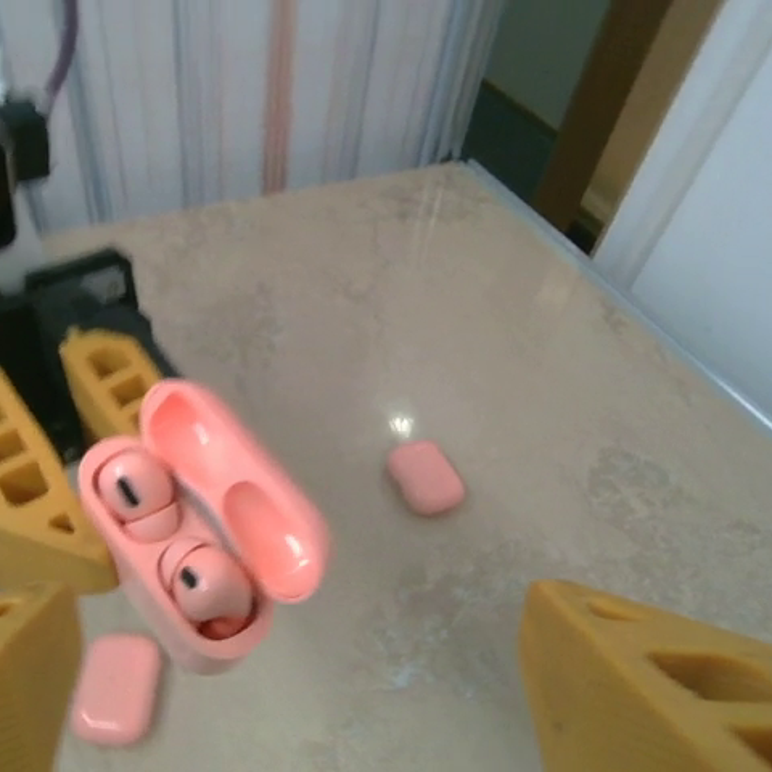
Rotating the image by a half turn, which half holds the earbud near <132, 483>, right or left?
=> Right
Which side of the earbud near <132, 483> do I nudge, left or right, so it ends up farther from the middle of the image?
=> Right
